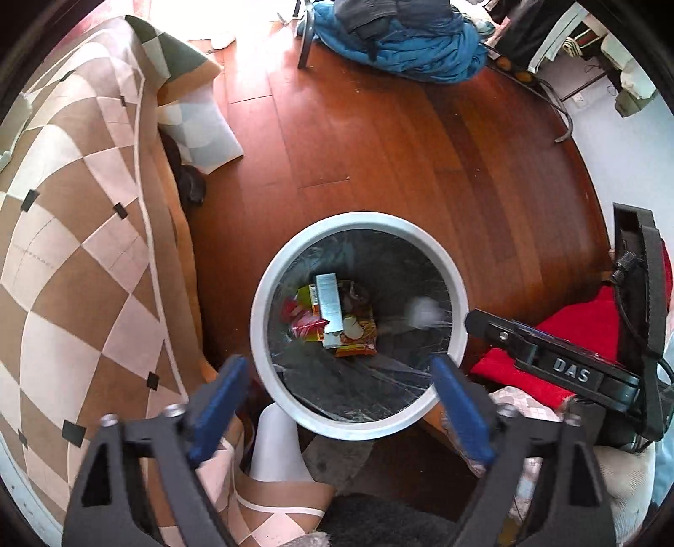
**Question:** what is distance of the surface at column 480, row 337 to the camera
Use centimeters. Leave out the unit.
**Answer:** 15.5

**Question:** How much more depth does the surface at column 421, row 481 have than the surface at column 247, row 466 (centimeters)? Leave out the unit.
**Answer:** 27.5

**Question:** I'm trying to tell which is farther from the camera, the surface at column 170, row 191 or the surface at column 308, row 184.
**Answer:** surface at column 308, row 184

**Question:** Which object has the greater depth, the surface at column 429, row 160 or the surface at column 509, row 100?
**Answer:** surface at column 509, row 100

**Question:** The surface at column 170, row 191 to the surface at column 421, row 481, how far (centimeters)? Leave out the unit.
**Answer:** 83.0

